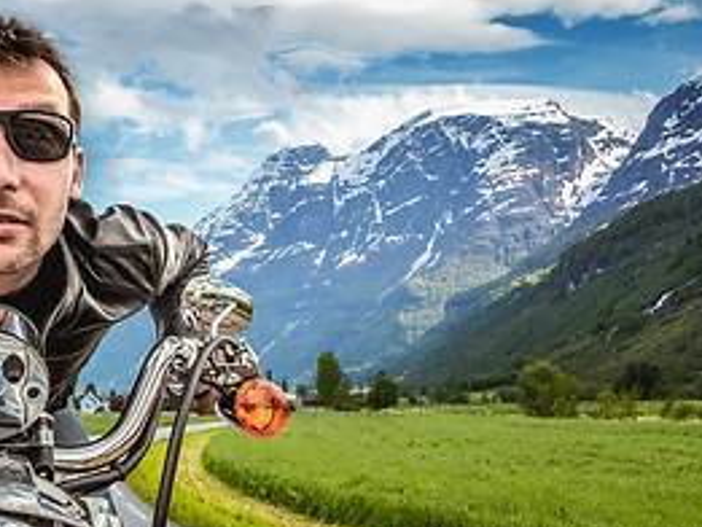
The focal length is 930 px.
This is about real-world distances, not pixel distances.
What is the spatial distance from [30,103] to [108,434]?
76cm

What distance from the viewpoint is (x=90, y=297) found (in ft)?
8.32

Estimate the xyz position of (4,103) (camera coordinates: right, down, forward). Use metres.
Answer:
(-0.78, -0.36, 1.99)

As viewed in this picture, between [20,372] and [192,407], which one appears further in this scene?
[192,407]

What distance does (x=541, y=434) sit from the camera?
154 feet

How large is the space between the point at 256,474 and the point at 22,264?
19.9 metres

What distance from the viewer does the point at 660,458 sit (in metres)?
30.6

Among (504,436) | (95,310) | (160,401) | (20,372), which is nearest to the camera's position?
(20,372)

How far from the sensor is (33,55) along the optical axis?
82.7 inches

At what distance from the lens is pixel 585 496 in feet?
62.0

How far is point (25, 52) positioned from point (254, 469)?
823 inches

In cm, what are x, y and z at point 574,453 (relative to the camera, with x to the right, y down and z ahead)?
(717, 635, 3359)

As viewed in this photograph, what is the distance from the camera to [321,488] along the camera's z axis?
18.1 meters

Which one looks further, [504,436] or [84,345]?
[504,436]

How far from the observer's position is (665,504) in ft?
60.0

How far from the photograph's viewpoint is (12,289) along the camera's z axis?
7.51 feet

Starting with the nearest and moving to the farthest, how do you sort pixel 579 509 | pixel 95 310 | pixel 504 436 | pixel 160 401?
pixel 160 401 → pixel 95 310 → pixel 579 509 → pixel 504 436

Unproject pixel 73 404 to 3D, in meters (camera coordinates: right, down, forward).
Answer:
(-0.91, 0.47, 2.96)

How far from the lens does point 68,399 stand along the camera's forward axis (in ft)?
9.52

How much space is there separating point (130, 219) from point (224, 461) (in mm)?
23400

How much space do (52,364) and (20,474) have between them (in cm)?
145

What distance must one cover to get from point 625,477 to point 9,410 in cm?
2406

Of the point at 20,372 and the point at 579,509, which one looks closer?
the point at 20,372
